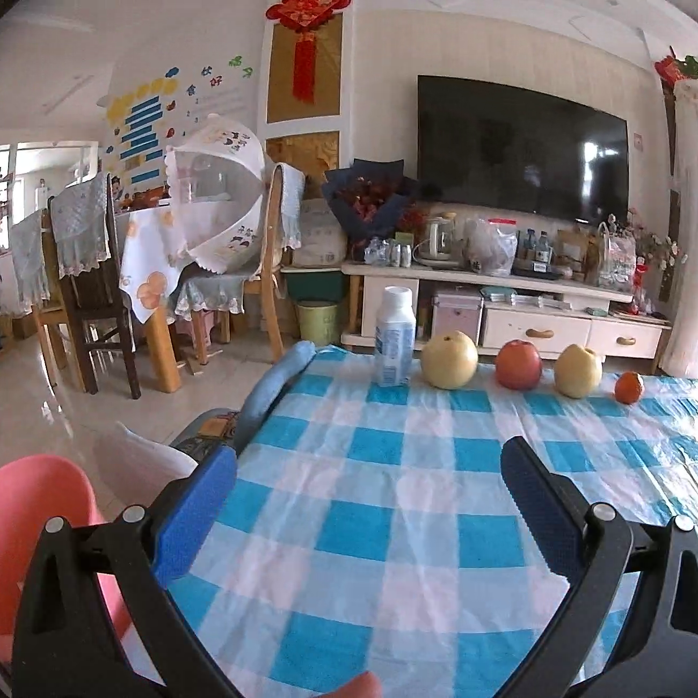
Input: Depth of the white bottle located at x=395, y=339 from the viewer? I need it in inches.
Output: I'd estimate 17.1 inches.
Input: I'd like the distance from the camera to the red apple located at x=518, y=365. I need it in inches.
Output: 17.2 inches, roughly.
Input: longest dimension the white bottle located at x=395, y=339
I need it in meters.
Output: Roughly 0.140 meters.
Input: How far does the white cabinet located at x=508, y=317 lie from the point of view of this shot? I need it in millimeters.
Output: 1389 millimeters or so.
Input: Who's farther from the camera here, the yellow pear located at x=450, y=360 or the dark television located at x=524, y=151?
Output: The dark television, it's more distant.
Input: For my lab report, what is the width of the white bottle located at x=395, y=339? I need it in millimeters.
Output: About 52 millimeters, judging by the image.
